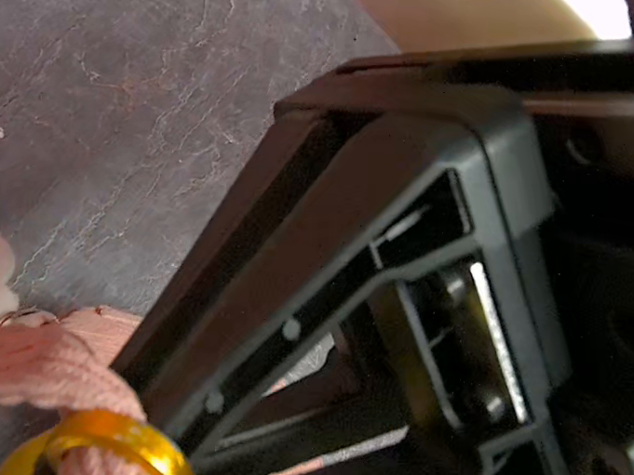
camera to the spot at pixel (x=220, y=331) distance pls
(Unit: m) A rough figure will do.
Close to 0.10 metres.
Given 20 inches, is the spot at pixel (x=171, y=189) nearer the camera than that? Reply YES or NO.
YES
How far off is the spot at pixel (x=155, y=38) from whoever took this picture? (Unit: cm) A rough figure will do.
Around 47 centimetres.
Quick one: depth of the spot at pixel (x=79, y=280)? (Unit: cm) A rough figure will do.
Roughly 35 centimetres.
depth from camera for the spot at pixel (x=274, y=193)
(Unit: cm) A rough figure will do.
Somewhere near 11 centimetres.
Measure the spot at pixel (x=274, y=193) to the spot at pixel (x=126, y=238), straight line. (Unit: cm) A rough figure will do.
It's about 29 centimetres.
